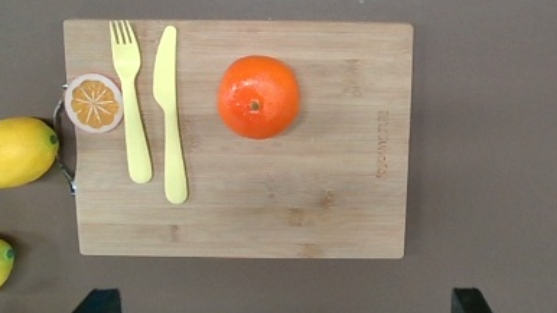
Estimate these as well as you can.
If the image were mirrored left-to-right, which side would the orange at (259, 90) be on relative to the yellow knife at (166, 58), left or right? left
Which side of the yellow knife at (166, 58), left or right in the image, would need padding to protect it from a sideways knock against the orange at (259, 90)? right
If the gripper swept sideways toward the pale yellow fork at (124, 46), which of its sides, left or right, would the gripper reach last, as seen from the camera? left
